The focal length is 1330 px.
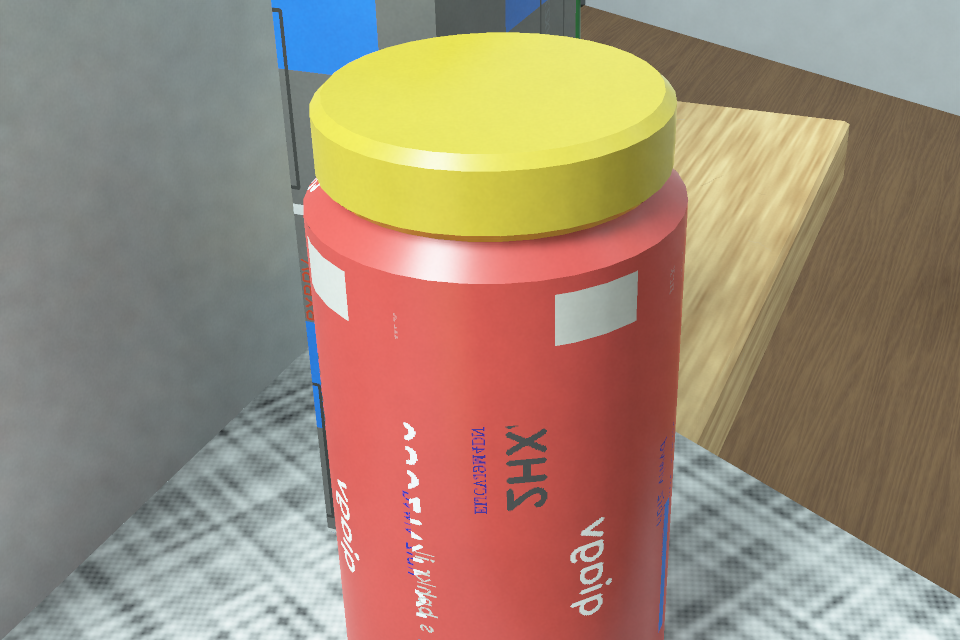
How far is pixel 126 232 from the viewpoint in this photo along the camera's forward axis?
1.085 feet

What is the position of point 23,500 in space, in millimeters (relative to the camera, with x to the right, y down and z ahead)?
(-108, 43, 313)

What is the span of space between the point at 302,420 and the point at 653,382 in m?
0.179

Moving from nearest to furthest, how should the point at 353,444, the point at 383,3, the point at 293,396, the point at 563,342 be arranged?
the point at 563,342 < the point at 353,444 < the point at 383,3 < the point at 293,396

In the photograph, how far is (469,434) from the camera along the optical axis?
0.735ft

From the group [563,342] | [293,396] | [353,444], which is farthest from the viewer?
[293,396]

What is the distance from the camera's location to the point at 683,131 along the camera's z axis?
57.8cm

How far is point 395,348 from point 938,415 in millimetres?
1774

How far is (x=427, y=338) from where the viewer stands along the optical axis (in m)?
0.216

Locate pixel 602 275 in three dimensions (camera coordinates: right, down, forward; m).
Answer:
(0.020, -0.007, 0.213)

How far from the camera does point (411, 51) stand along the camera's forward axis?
24.6 centimetres

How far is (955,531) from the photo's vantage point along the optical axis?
5.398 ft

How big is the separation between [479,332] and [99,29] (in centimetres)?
14.6

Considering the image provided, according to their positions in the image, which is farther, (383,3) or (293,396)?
(293,396)

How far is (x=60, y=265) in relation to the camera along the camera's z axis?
31.0 centimetres

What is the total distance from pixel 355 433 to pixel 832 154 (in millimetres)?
371

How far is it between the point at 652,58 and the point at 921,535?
1.794 m

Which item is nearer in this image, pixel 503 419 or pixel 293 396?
pixel 503 419

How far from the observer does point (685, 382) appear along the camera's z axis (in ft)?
1.330

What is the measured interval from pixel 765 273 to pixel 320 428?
0.651 feet

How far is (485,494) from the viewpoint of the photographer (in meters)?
0.230

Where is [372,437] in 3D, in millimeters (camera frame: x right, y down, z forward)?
(-19, 21, 234)

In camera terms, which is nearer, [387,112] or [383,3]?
[387,112]
